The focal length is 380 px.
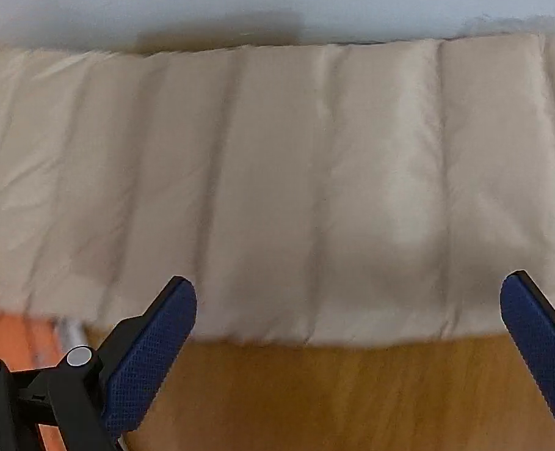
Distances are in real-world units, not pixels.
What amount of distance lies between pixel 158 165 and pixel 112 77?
0.075m

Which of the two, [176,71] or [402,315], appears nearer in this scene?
[402,315]

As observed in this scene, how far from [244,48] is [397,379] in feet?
0.564

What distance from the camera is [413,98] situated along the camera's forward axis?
0.152 metres

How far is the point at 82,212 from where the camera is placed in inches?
6.83

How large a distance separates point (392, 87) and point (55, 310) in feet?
0.639

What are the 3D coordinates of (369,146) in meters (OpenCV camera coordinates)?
(0.038, -0.033, 0.152)

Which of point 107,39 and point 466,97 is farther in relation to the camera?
point 107,39

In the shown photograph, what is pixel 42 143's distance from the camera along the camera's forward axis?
0.198 m

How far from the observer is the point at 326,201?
0.150 m

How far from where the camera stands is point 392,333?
0.131m

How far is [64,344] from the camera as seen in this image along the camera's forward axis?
0.158 m

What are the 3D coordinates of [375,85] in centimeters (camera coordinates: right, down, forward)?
(4.4, -6.4, 15.8)

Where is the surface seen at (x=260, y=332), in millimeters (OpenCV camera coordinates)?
(-8, 42, 143)

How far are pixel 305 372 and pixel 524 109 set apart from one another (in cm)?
14.4

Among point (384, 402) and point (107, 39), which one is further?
point (107, 39)

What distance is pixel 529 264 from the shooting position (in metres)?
0.119

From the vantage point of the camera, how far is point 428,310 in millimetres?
130

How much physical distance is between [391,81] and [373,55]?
0.018 m

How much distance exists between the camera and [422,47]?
0.156 metres

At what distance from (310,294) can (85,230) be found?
0.377ft
